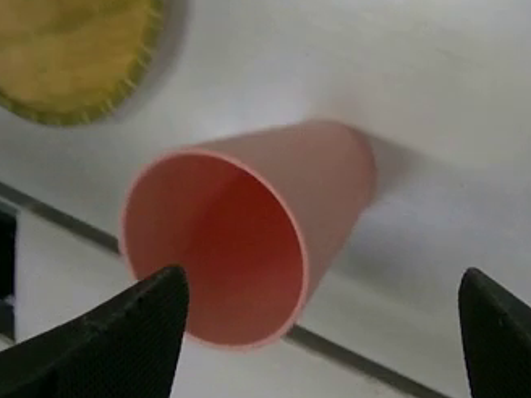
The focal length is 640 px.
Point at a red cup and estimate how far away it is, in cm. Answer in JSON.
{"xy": [254, 211], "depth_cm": 33.6}
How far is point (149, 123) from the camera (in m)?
0.399
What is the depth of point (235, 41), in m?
0.362
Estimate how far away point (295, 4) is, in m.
0.343
